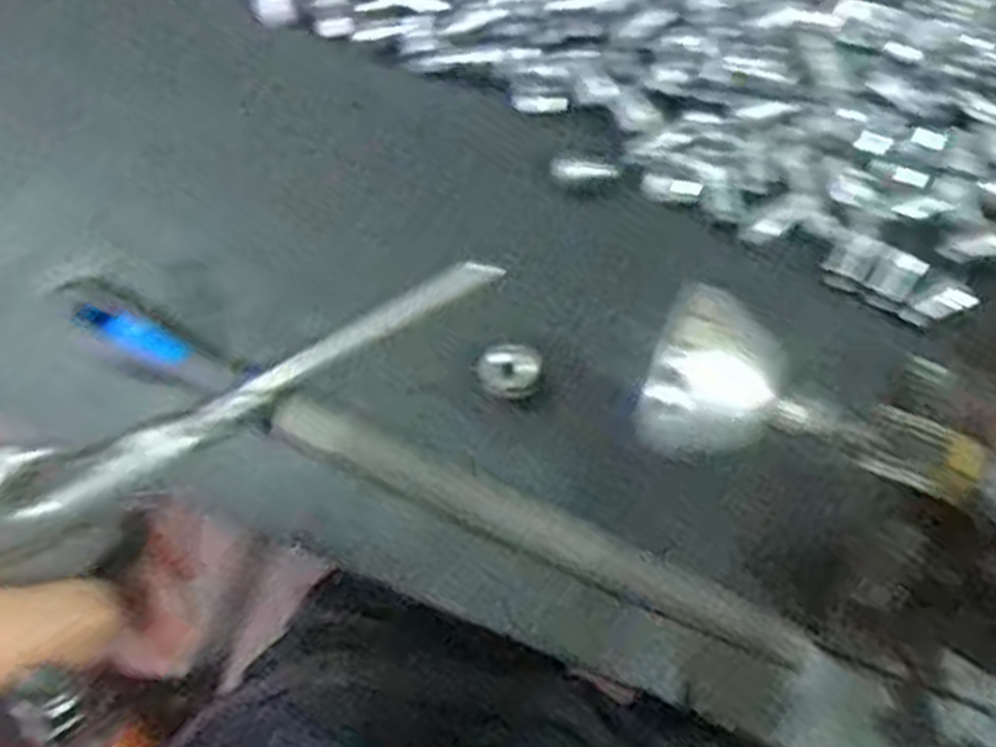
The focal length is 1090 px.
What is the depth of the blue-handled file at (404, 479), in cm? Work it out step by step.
Edge pixels: (69, 300), (804, 662)
Real span ~ 36.0 cm
Apparent span = sqrt((804 - 69)**2 + (662 - 300)**2) = 819 px
Distance = focal length * real span / apparent span = 1090 * 36.0 / 819 = 47.9 cm
